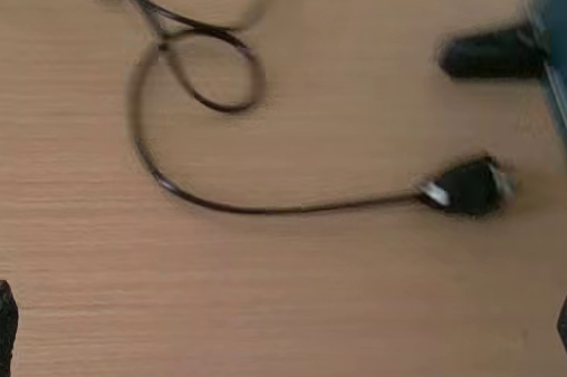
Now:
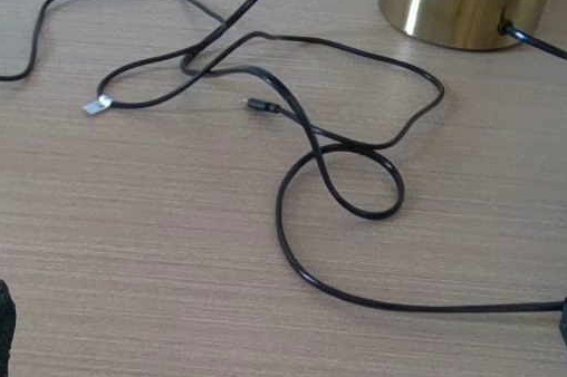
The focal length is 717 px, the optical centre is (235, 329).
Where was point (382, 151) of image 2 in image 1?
[236, 33]
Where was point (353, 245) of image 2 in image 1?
[213, 144]
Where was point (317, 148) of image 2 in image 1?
[168, 37]
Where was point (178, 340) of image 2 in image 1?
[44, 268]
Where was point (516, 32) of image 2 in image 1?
out of view
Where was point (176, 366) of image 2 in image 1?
[46, 296]
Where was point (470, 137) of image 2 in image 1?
[328, 7]
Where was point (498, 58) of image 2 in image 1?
out of view
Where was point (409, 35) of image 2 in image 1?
out of view
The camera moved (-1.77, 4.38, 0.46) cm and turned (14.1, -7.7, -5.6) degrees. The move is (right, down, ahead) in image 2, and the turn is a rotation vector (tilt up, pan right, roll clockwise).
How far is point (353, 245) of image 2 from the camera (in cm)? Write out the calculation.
Match in image 1: (213, 144)
Lens distortion: small
Corrected for the turn = (213, 144) rotated by (-14.1, 7.7, 5.6) degrees = (318, 327)
Shift in y = 327 - 245 = 82 px
Pixels from centre = 327 - 329 = -2 px
Depth = (focal length * move down - pixels from centre * move ahead) / shift = (717 * 4.38 - (-2) * 0.46) / 82 = (3140.46 - (-0.92)) / 82 = 3141.38 / 82 = 38.3 cm
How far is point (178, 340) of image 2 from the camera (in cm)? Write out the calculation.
Match in image 1: (44, 268)
Lens distortion: small
Corrected for the turn = (44, 268) rotated by (-14.1, 7.7, 5.6) degrees = (142, 431)
Shift in y = 431 - 340 = 91 px
Pixels from centre = 431 - 329 = 102 px
Depth = (focal length * move down - pixels from centre * move ahead) / shift = (717 * 4.38 - 102 * 0.46) / 91 = (3140.46 - 46.92) / 91 = 3093.54 / 91 = 34.0 cm
